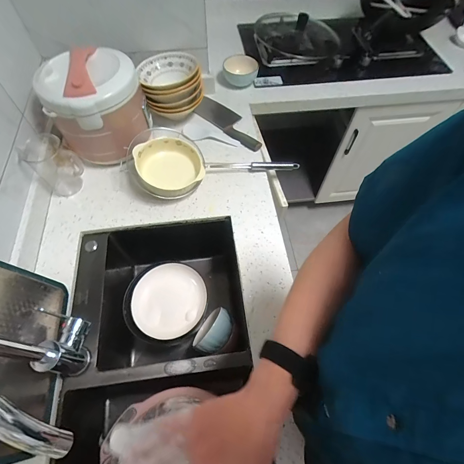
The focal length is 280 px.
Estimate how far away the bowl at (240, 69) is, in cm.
97.3
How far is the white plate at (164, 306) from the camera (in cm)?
70.1
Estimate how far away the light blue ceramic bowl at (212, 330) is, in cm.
70.4
